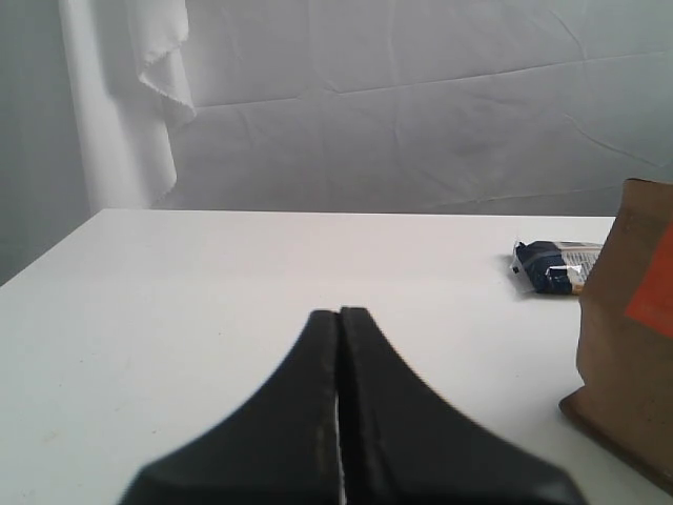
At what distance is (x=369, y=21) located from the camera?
846 millimetres

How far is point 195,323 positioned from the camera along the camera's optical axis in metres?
0.480

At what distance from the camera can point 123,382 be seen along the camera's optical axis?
0.414 metres

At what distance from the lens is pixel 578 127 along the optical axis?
36.41 inches

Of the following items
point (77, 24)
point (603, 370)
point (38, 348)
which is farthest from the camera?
point (77, 24)

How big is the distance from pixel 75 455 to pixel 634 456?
360 millimetres

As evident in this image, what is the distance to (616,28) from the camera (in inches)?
33.92

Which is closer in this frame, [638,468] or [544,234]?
[638,468]

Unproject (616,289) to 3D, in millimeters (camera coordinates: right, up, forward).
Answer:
(165, -36, 306)

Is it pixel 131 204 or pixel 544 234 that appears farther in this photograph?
pixel 131 204

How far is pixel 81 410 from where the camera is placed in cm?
38.9

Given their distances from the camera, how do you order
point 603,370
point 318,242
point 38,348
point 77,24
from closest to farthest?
point 603,370, point 38,348, point 318,242, point 77,24

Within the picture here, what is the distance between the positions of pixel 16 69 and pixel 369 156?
58.8 centimetres

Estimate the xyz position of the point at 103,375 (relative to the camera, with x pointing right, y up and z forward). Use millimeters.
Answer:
(-187, -118, 423)

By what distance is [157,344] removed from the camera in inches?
17.82

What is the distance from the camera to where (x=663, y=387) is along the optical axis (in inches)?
11.42

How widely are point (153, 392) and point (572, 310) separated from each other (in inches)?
14.48

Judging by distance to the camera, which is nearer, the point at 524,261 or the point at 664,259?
the point at 664,259

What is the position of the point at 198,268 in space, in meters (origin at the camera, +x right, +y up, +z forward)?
(-0.150, -0.044, 0.570)

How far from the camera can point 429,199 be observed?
3.183 ft

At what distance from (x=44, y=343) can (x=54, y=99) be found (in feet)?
1.736

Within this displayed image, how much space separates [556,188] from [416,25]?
15.68 inches

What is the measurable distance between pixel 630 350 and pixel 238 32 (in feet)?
2.409
